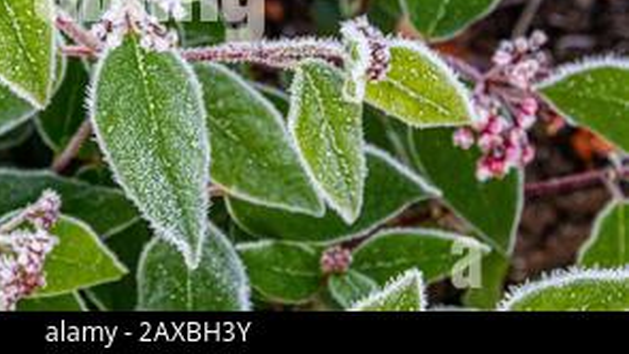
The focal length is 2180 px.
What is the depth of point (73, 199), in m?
0.632
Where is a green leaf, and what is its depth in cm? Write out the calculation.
Location: (156, 139)
Opposite edges: (124, 41), (195, 265)
Size in the image = sqrt((195 - 124)**2 + (265 - 41)**2) = 235 px
Actual size ~ 5.9 cm
Depth = focal length * actual size / size in the image = 2180 * 5.9 / 235 = 54.7 cm
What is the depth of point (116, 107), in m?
0.546
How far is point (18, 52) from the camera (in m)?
0.548
